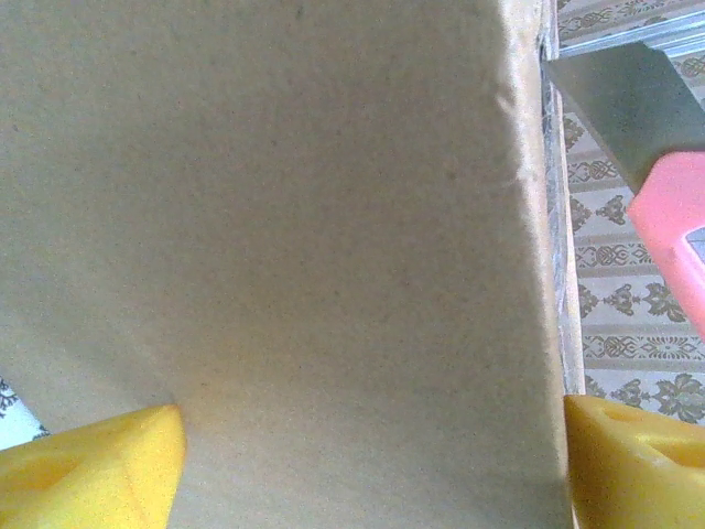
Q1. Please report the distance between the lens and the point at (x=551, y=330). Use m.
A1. 0.067m.

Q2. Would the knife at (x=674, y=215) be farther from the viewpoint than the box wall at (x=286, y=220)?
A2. Yes.

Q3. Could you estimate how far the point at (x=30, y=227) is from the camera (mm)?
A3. 90mm.

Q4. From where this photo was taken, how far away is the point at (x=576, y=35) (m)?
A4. 0.682m.

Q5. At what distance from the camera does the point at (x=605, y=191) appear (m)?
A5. 0.683m.

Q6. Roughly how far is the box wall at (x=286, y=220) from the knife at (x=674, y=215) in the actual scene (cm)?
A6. 8.2cm.

